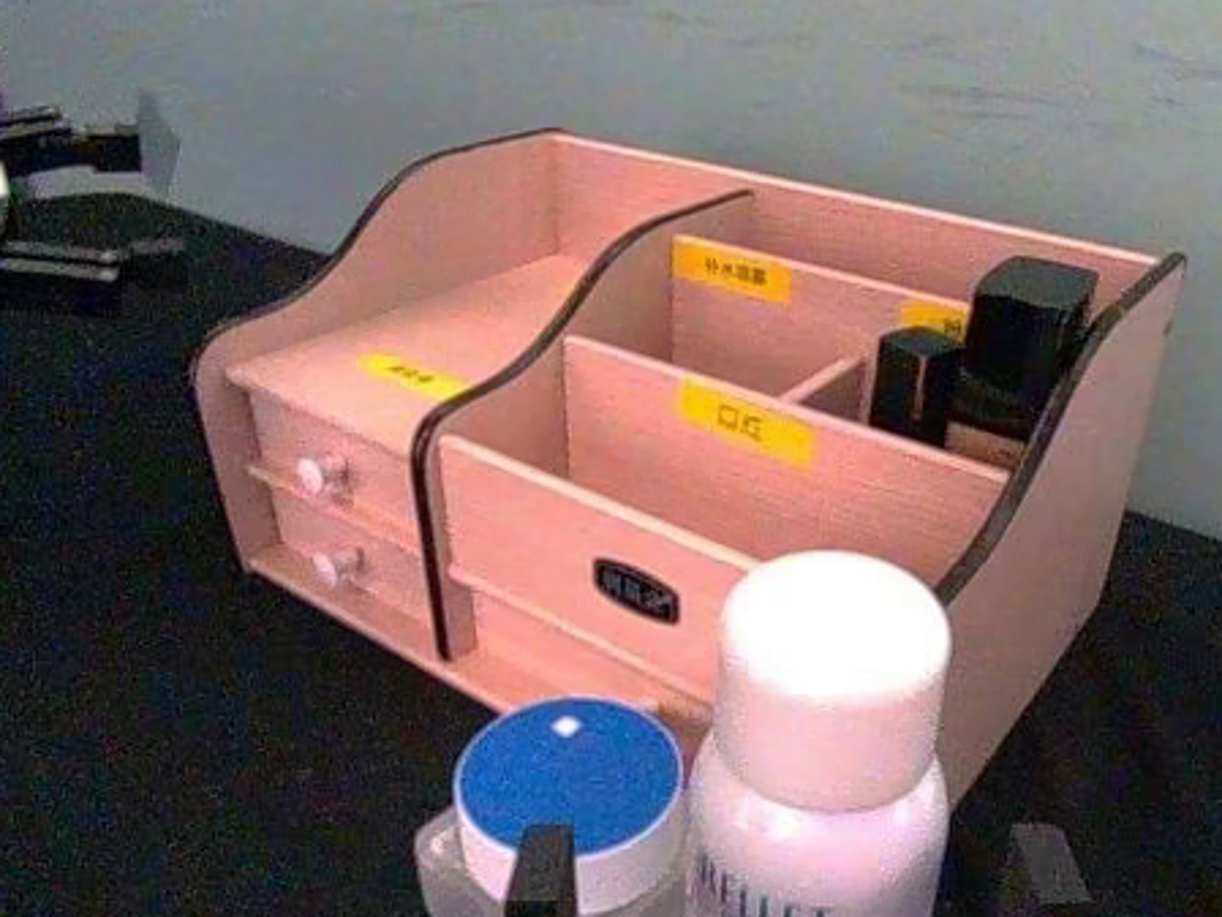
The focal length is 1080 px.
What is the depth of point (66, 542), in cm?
42.8
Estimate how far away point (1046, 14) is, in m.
0.422
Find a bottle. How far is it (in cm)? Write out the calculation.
Position in the image: (817, 798)
Edge pixels: (688, 816), (944, 824)
Size in pixels = sqrt((944 - 688)^2 + (824 - 816)^2) = 256 px
Actual size: about 4.1 cm
Depth = focal length * actual size / size in pixels = 1080 * 4.1 / 256 = 17.3 cm
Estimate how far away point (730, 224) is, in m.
0.413
